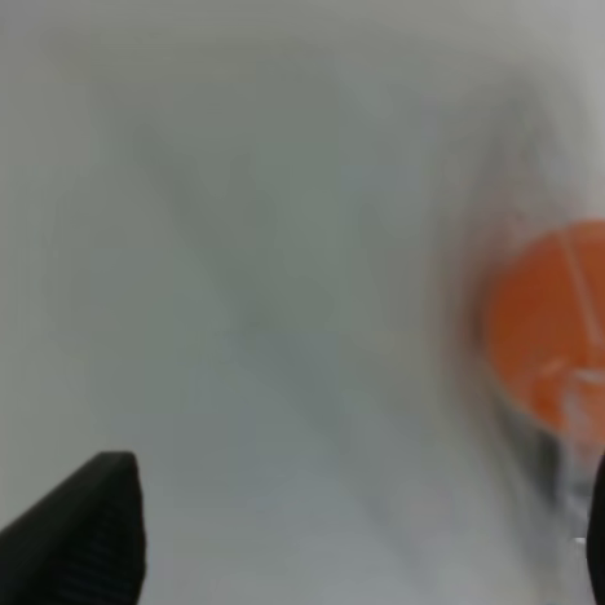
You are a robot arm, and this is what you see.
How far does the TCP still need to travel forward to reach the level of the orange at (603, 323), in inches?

Roughly 4.3 inches.

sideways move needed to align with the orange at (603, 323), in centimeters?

Looks like 7.3 centimeters to the right.

